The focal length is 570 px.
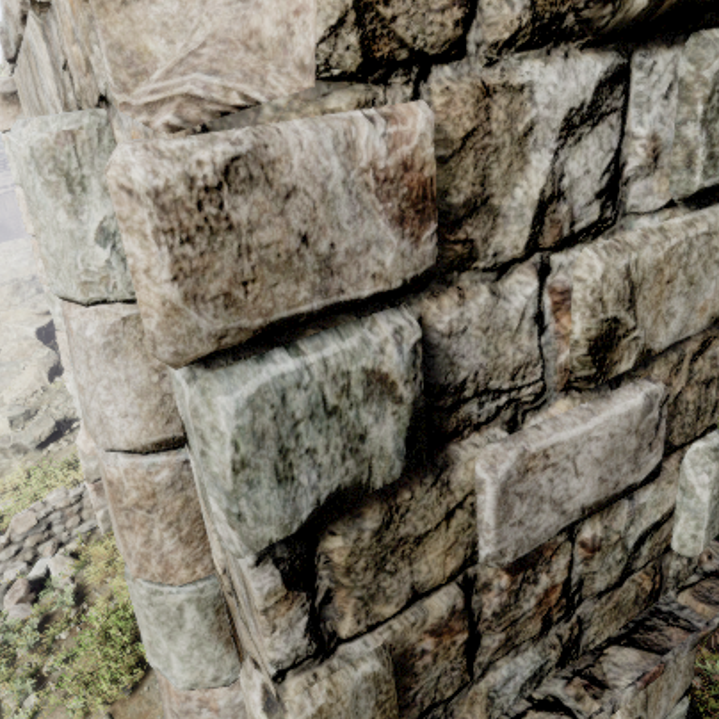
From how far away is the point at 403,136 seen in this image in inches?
59.7

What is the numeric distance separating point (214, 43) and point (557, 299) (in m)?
1.47

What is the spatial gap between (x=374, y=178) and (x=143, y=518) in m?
1.66

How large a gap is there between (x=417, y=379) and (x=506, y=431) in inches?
23.8

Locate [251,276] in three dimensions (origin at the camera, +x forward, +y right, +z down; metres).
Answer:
(1.40, -0.27, -0.21)

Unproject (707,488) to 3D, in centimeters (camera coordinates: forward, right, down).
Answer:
(307, 167, 61)

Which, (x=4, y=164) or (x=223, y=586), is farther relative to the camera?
(x=4, y=164)

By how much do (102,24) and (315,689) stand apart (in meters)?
2.27

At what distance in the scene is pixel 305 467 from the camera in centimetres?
165

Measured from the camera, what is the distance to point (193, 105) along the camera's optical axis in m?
1.26

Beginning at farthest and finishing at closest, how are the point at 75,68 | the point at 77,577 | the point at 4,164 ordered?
the point at 4,164 → the point at 77,577 → the point at 75,68

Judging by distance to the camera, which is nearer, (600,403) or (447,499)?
(447,499)

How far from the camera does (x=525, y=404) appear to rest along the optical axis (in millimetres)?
2255

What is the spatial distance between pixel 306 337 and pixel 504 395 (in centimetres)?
89

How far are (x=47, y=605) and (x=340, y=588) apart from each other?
22.7 ft

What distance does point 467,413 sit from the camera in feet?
6.87

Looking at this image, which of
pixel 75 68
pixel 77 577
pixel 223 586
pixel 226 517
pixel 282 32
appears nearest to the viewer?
pixel 282 32

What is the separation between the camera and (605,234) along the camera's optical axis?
2.18 meters

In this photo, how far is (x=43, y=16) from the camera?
7.47 ft

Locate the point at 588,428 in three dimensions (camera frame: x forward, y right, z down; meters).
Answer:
(2.40, 0.89, 0.25)

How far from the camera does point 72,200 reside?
176 cm

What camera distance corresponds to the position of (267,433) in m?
1.54
